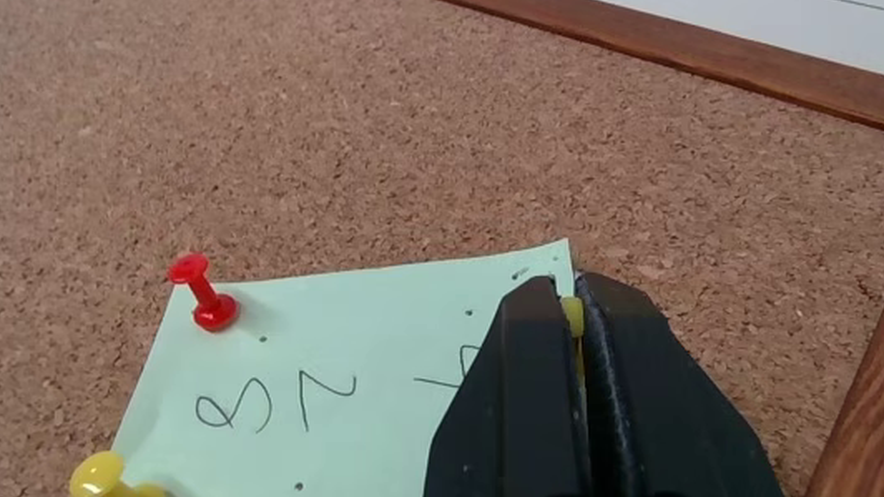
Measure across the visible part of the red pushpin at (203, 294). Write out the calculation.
Real size: about 1.4 cm
Edges: (179, 258), (225, 326)
Size in pixels = sqrt((225 - 179)^2 + (326 - 258)^2) = 82 px
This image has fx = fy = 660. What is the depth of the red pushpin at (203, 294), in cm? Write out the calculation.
Distance from the camera = focal length * real size / size in pixels = 660 * 1.4 / 82 = 11.3 cm
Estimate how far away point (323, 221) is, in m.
0.133
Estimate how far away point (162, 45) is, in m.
0.189
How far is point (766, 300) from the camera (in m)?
0.111
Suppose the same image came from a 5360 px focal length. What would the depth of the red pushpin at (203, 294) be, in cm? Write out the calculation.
Distance from the camera = focal length * real size / size in pixels = 5360 * 1.4 / 82 = 91.5 cm
